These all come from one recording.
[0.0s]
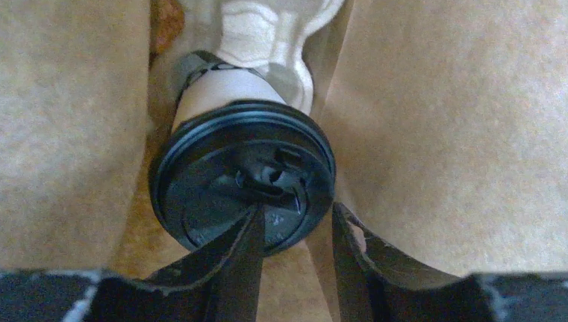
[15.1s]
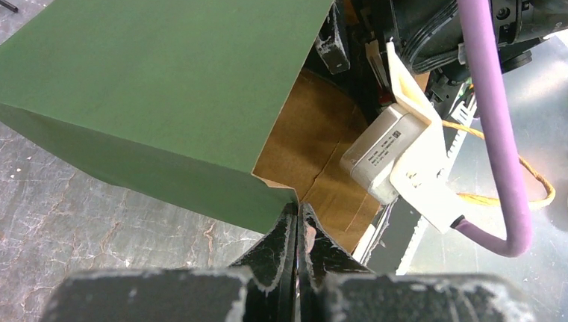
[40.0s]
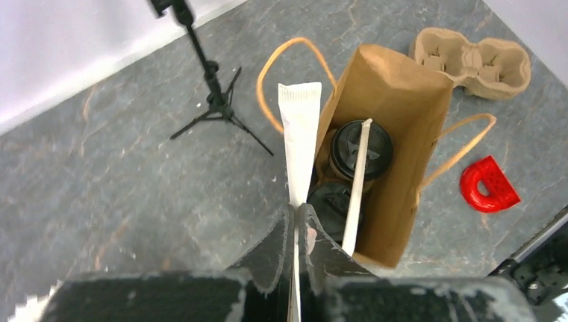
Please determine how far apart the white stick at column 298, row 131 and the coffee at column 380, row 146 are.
34.1 cm

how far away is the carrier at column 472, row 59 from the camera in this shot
56.4 cm

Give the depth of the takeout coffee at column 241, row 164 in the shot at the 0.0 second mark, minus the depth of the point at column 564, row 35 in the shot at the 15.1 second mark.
-45.3 cm

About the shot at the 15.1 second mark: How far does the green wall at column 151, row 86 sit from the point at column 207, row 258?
25.4 cm

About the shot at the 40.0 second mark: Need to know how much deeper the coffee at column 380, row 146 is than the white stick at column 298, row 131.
31.6 cm

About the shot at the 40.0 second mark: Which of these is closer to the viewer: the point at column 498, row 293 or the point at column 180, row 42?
the point at column 498, row 293

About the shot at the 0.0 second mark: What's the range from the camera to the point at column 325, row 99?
24.5 cm

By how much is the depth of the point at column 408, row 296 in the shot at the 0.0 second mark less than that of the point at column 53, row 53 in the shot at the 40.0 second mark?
52.6 cm

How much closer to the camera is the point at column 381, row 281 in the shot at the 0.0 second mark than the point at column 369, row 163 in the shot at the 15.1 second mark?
9.4 cm

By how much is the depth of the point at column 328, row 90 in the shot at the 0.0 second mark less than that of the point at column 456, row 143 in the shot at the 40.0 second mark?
35.8 cm

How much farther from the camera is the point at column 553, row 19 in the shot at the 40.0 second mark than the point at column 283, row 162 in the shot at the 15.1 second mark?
36.8 cm

